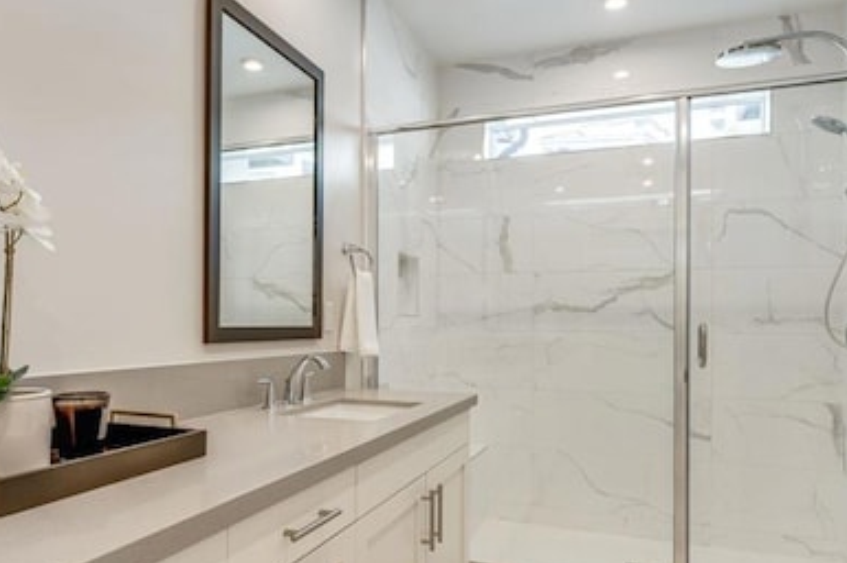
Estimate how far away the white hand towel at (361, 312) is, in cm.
232.6
